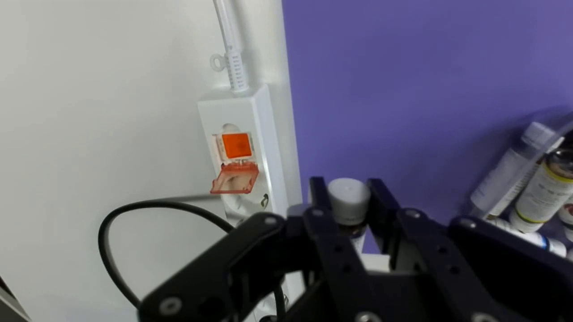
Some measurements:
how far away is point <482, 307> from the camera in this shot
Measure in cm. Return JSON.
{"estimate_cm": 7.4}
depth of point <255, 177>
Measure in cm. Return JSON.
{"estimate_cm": 25.7}
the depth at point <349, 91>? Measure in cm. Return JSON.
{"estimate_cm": 25.8}
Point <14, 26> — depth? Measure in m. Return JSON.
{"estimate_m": 0.289}
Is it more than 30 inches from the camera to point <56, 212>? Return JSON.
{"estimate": false}
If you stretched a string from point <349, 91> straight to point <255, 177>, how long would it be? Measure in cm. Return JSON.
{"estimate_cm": 10.0}
